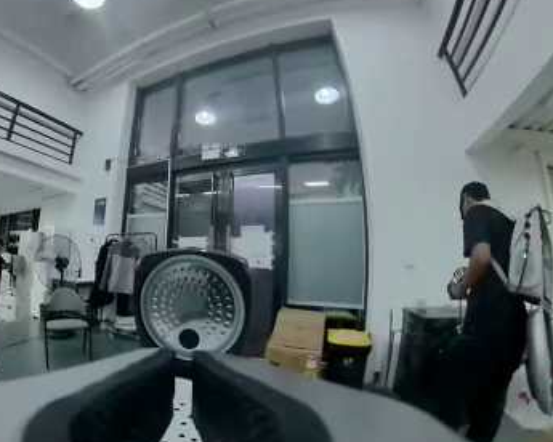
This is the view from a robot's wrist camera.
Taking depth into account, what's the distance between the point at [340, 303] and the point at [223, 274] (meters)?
About 2.60 m.
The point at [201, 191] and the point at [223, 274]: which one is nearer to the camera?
The point at [223, 274] is closest.
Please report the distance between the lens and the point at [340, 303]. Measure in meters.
The camera is 2.78 m from the point at [340, 303].
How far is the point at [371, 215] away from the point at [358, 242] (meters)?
My estimate is 0.35 m.
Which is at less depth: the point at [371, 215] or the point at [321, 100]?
The point at [371, 215], I think.
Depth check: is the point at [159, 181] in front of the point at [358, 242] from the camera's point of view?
no
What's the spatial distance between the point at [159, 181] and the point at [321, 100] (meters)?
Around 2.61 m, point to point.
